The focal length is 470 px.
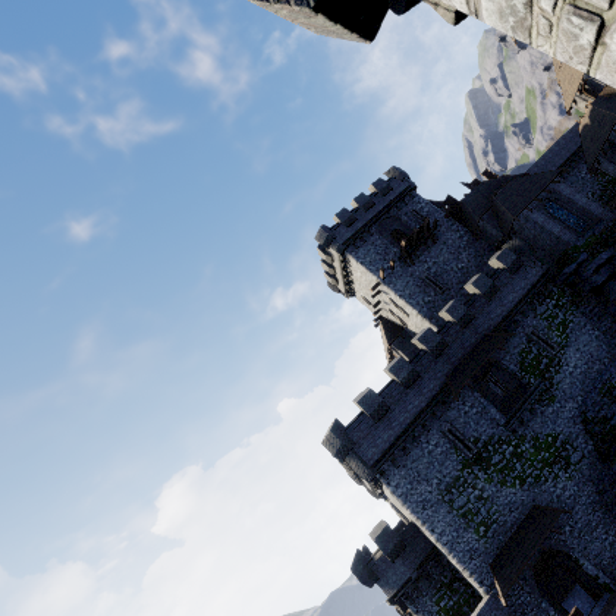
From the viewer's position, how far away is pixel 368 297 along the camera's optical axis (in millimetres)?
48397

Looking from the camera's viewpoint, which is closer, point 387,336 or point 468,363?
point 468,363

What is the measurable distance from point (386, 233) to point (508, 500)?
24907 mm

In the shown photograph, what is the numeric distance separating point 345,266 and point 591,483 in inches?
1078

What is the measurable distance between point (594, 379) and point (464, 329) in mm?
9266

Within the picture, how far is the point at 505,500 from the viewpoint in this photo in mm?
28845

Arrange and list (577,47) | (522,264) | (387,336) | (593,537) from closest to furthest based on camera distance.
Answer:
(577,47), (593,537), (522,264), (387,336)

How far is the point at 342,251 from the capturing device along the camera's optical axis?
43964 millimetres

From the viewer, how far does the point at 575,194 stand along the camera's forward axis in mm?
35918

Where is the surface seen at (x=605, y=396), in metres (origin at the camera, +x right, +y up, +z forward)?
(19.78, -5.86, 29.62)

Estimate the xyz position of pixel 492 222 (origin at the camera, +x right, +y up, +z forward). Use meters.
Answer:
(16.65, 7.71, 39.69)

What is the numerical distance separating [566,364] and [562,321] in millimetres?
3164

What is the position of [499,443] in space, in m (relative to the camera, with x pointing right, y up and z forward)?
(12.53, -8.66, 30.11)

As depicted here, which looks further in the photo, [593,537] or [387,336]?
[387,336]

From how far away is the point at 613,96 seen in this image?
3681cm

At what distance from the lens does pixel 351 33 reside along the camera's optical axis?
3.80 m

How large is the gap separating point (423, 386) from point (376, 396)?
3.32 meters

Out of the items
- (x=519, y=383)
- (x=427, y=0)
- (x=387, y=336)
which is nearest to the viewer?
(x=427, y=0)

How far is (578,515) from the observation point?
2778cm

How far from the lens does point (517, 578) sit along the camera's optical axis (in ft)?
87.2

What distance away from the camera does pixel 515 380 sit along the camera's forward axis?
31776 millimetres

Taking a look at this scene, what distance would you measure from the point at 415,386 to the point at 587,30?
31103 mm

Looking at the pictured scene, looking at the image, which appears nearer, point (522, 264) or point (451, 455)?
point (451, 455)
